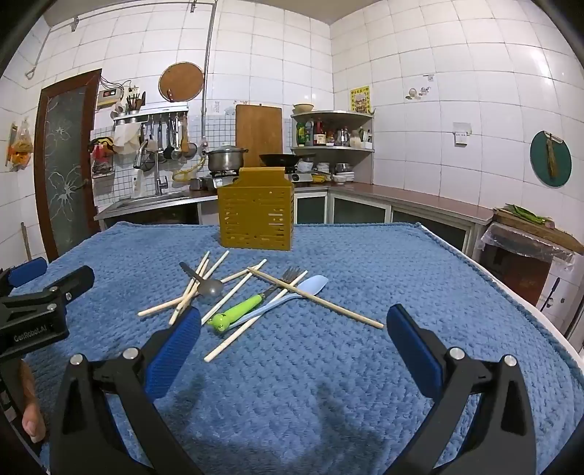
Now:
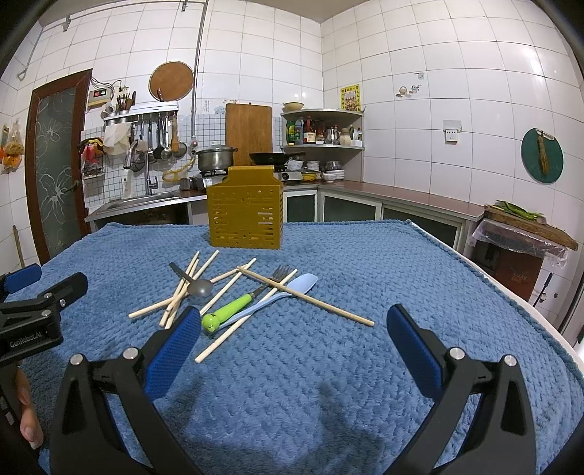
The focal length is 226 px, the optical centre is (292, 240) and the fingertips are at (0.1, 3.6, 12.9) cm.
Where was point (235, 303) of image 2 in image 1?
[245, 304]
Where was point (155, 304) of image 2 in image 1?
[165, 303]
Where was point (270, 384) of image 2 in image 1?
[279, 384]
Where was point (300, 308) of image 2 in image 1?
[310, 309]
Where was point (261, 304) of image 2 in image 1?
[271, 305]
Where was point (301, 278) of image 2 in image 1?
[311, 280]
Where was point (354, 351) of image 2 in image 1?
[363, 353]
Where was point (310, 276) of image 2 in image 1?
[320, 277]
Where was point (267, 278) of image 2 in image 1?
[277, 279]
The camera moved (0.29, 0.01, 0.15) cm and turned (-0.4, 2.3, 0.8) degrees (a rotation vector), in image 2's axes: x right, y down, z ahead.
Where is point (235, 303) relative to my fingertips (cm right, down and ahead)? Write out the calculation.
In image 1: (245, 304)
Lens distortion: small
With the camera's turn undone = (245, 304) rotated by (0.4, -2.3, -0.8) degrees = (236, 304)
Disparity in x = 236 - 235 = 1 px, too small to triangulate
Estimated depth: about 25.6 cm
Right of the camera: about -6.9 cm
Down from the camera: about 7.6 cm
From the fingertips = (right, down, depth) - fingertips = (-6.9, 7.6, 25.6) - (0.1, 3.6, 12.9) = (-7.0, 4.0, 12.7) cm
Is that point where the fingertips would close? no
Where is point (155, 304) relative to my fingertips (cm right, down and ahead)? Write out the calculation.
In image 1: (165, 303)
Lens distortion: too large to triangulate
Estimated depth: about 24.3 cm
Right of the camera: about -17.7 cm
Down from the camera: about 8.4 cm
From the fingertips = (right, down, depth) - fingertips = (-17.7, 8.4, 24.3) - (0.1, 3.6, 12.9) = (-17.8, 4.8, 11.4) cm
Is that point where the fingertips would close? no
